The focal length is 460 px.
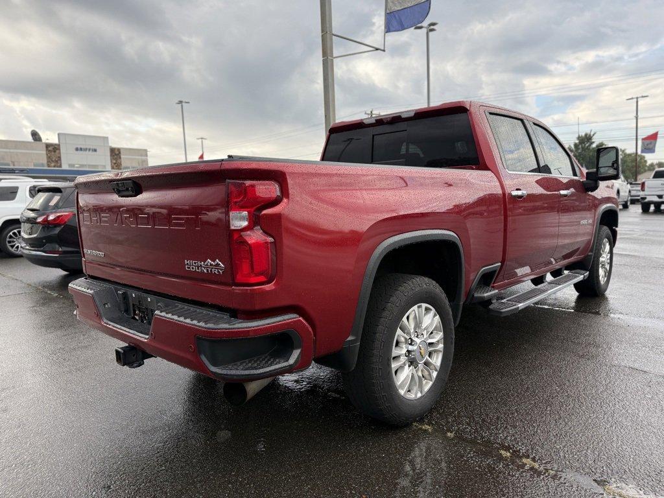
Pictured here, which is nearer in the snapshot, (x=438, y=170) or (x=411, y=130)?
(x=438, y=170)

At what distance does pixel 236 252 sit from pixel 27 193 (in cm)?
1109

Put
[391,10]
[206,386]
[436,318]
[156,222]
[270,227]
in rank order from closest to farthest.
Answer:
[270,227]
[156,222]
[436,318]
[206,386]
[391,10]

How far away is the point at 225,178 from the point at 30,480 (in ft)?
6.06

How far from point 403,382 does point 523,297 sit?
1.64 metres

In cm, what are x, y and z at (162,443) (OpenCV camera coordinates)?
(-97, 111, 265)

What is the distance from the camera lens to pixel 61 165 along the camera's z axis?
163ft

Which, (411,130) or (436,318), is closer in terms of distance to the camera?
(436,318)

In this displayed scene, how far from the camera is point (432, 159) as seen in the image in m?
3.80

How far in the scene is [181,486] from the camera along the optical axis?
2268 mm

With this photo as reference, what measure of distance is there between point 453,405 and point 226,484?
4.91 ft

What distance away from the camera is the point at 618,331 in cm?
438

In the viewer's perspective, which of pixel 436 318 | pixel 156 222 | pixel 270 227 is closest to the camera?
pixel 270 227

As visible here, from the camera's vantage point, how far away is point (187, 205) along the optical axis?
2182mm

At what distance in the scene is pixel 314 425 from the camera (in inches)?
110

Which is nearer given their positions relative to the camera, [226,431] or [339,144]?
[226,431]

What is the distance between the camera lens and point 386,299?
8.35ft

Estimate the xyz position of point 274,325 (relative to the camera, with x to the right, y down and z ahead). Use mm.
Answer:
(-252, 334, 2039)

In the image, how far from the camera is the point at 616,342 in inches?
161

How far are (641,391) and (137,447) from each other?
3231mm

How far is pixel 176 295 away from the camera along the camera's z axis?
2.34 meters

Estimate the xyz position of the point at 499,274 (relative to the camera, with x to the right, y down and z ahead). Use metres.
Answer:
(1.31, 0.20, 3.63)

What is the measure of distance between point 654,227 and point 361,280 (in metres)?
14.9
